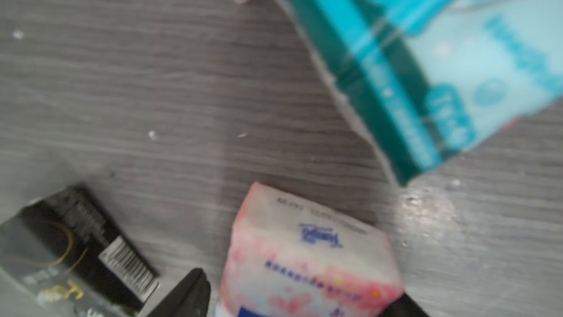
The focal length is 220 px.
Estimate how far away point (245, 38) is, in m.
0.066
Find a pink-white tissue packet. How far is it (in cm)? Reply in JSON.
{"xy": [311, 279], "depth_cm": 6.0}
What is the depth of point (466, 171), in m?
0.071
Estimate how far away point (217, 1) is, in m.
0.064
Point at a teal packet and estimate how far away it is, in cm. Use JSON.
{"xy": [429, 84], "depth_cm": 4.0}
